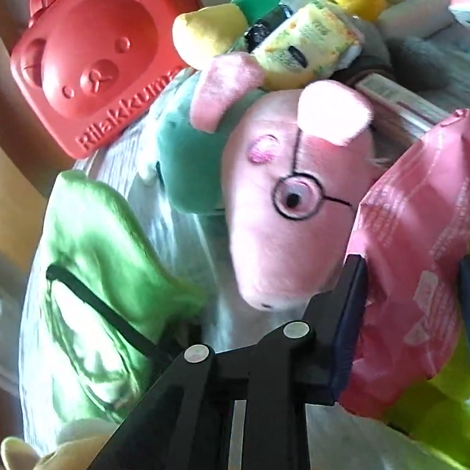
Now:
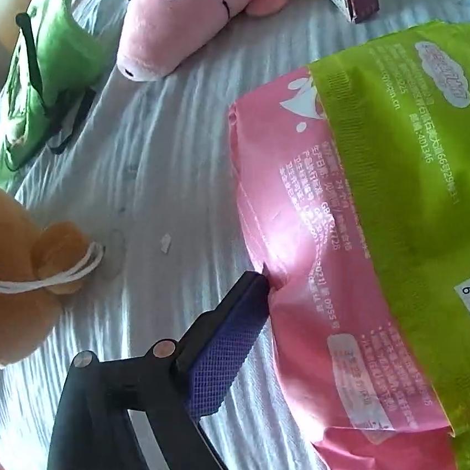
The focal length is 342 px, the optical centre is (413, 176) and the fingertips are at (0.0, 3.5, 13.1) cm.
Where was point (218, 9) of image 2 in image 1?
[349, 218]
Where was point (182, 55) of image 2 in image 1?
[328, 273]
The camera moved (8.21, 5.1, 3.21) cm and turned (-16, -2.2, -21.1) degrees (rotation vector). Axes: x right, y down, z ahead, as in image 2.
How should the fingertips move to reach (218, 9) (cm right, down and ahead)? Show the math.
Match in image 1: (349, 218)
Lens distortion: too large to triangulate
Depth: about 14.7 cm
Right of the camera: about -10.6 cm
Down from the camera: about -9.0 cm
From the fingertips = (right, down, depth) - fingertips = (-10.6, -9.0, 14.7) - (0.0, 3.5, 13.1) = (-10.6, -12.5, 1.6) cm
If I closed now, would that point be between the fingertips? no
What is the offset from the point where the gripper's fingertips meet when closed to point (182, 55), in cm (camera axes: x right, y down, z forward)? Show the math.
Match in image 1: (328, 273)
Lens distortion: too large to triangulate
Depth: about 14.8 cm
Right of the camera: about -12.8 cm
Down from the camera: about -6.7 cm
From the fingertips = (right, down, depth) - fingertips = (-12.8, -6.7, 14.8) - (0.0, 3.5, 13.1) = (-12.8, -10.2, 1.7) cm
If I closed now, would that point be between the fingertips? no
